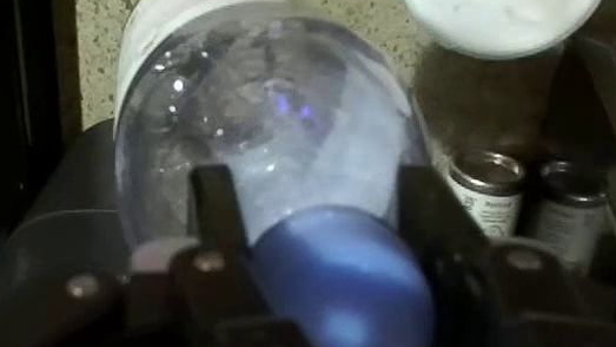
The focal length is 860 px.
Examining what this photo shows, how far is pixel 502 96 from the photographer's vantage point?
62.4 cm

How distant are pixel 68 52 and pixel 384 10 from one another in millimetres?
235

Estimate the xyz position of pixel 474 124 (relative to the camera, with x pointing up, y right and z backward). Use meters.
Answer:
(0.035, 0.114, -0.636)

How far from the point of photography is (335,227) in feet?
0.51

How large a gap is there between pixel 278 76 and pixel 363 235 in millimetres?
54

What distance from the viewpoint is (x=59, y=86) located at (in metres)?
0.65

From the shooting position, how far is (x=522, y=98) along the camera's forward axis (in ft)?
2.05

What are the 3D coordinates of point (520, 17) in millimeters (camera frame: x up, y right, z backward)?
(66, 87, -378)

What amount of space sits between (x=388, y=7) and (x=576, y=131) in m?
0.14

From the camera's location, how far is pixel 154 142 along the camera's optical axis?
0.20 m

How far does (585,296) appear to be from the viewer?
12.9 centimetres

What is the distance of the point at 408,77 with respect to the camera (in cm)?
62.3

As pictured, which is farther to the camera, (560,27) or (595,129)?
(595,129)

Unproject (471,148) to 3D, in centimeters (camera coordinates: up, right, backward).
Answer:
(1.9, 11.4, -64.4)

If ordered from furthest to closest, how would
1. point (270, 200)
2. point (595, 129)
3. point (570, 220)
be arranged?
point (570, 220) > point (595, 129) > point (270, 200)

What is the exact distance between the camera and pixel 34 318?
0.11 m

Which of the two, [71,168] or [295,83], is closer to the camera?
[295,83]

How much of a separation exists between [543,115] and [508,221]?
3.11 inches

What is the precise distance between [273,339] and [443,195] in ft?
0.24

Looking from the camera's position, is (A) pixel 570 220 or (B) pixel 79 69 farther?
(B) pixel 79 69

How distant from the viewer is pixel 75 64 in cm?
63.9

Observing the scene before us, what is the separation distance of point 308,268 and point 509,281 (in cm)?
3.3

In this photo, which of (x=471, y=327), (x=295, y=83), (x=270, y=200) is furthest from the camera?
(x=295, y=83)
